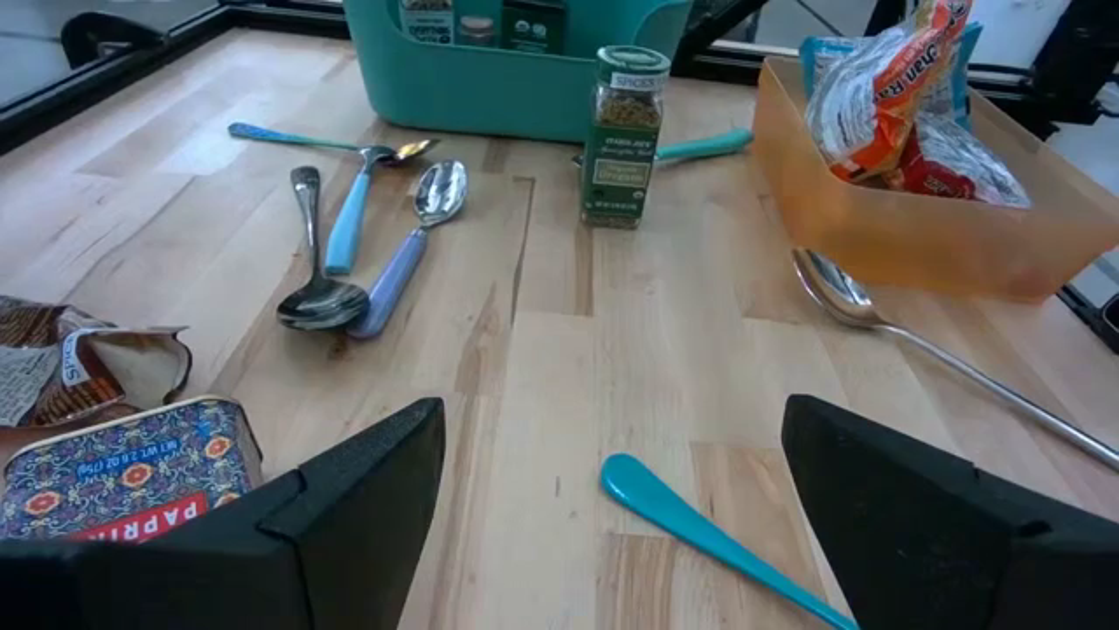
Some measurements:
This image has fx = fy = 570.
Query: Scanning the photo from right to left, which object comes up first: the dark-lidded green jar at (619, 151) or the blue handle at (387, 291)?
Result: The dark-lidded green jar
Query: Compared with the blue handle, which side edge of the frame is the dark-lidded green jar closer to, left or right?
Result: Right
